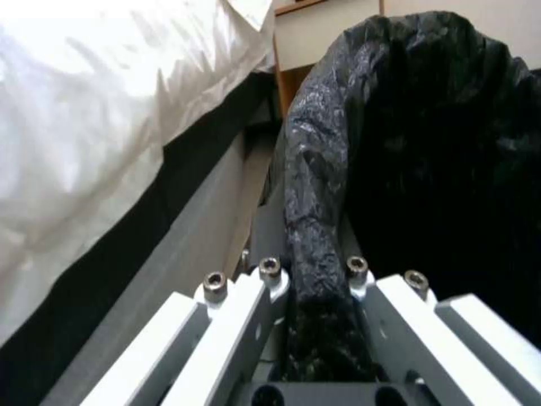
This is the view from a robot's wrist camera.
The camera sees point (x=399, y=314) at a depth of 7 cm.
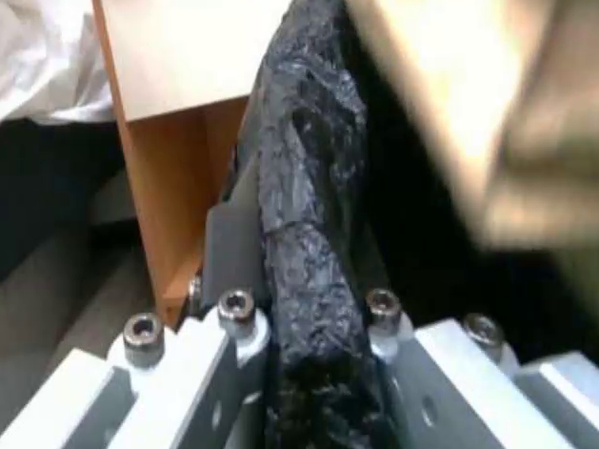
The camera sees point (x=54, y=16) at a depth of 44 cm.
